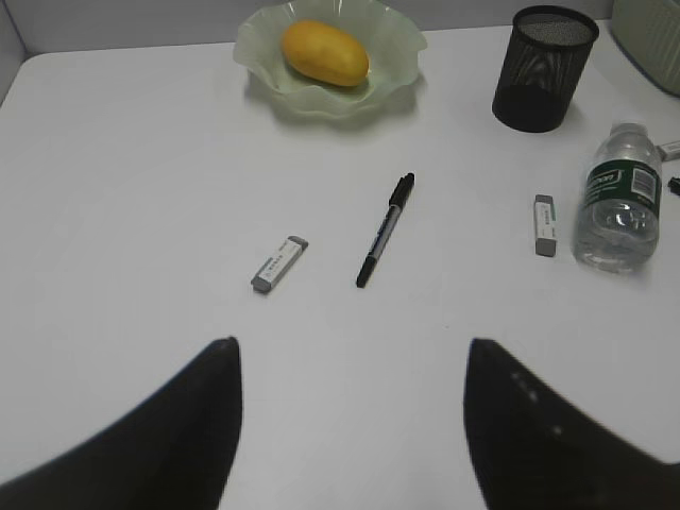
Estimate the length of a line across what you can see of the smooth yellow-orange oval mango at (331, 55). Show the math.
Actual size ≈ 10.3 cm
Opposite edges: (283, 39), (368, 67)
Size in pixels = sqrt((368 - 283)^2 + (67 - 39)^2) = 89 px
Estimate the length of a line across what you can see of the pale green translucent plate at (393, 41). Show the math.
Actual size ≈ 19.7 cm
Opposite edges: (234, 58), (417, 58)
Size in pixels = 417 - 234 = 183 px
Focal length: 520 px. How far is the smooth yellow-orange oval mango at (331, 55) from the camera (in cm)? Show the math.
Depth = focal length * actual size / size in pixels = 520 * 10.3 / 89 = 60.2 cm
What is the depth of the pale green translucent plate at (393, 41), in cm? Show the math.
Depth = focal length * actual size / size in pixels = 520 * 19.7 / 183 = 56.0 cm
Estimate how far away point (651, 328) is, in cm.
39.9
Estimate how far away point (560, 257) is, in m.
0.45
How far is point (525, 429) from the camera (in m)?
0.09
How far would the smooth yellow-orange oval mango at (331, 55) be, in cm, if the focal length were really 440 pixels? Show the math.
Depth = focal length * actual size / size in pixels = 440 * 10.3 / 89 = 50.9 cm
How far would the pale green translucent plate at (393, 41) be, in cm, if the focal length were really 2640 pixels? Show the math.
Depth = focal length * actual size / size in pixels = 2640 * 19.7 / 183 = 284.2 cm
